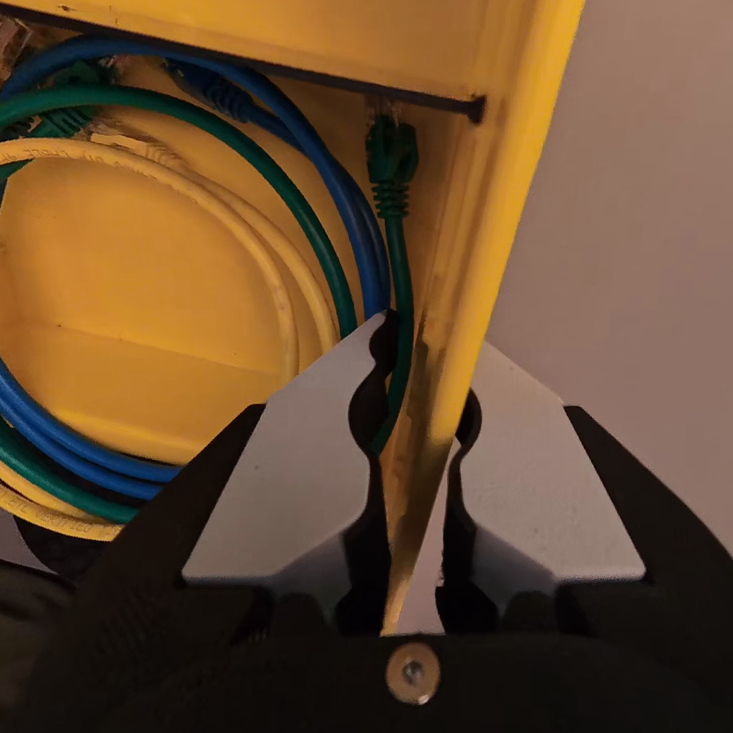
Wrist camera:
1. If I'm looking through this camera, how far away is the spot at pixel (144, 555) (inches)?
2.8 inches
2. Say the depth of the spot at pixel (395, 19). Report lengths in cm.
13.2 centimeters
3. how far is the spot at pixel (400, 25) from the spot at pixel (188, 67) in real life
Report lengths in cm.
6.5 centimeters
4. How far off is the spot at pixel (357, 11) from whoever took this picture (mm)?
134 millimeters
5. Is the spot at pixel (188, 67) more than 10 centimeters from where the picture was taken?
yes
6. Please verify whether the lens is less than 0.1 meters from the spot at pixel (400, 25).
no
